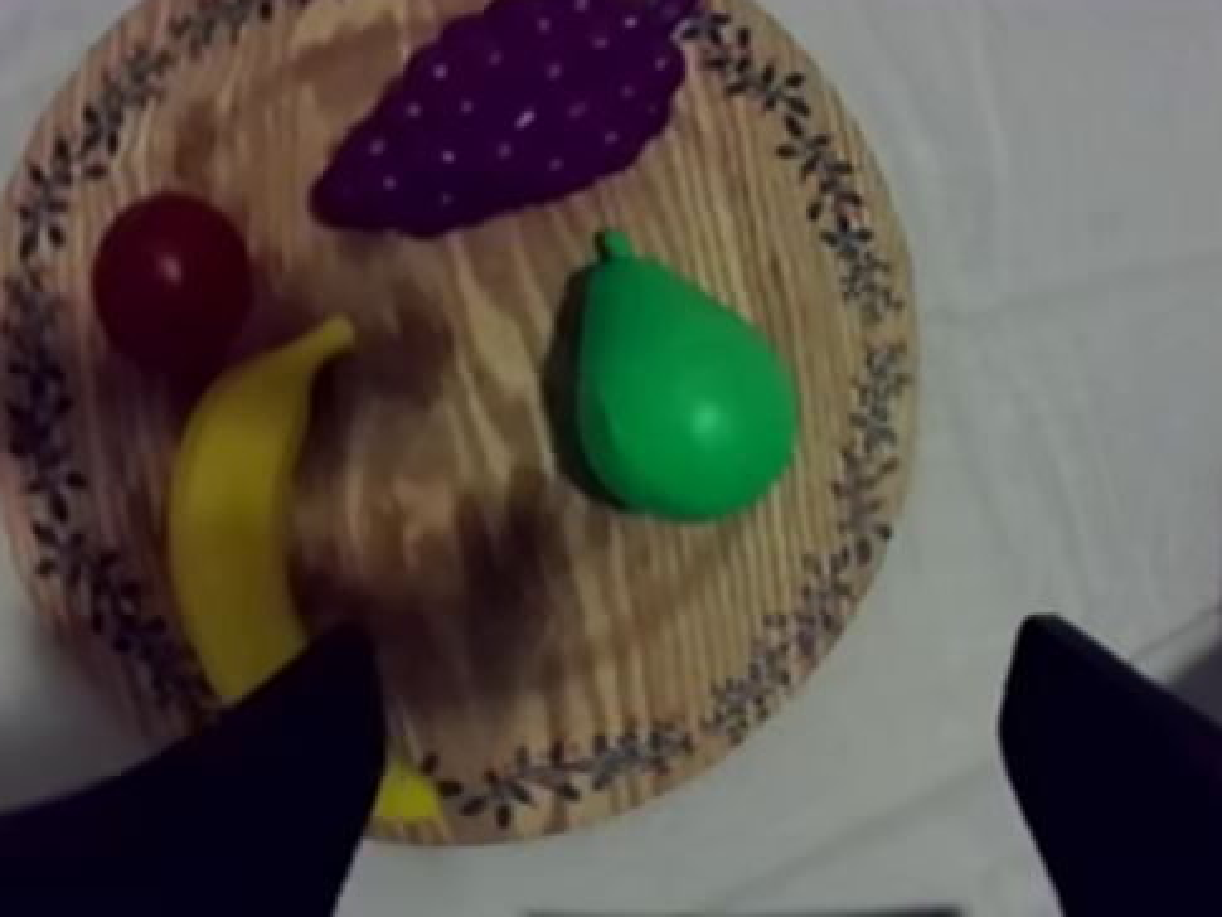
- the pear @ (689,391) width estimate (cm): 7.4
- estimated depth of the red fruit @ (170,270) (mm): 243
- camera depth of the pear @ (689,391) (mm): 278
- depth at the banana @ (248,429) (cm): 26.3
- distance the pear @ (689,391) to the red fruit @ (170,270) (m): 0.153
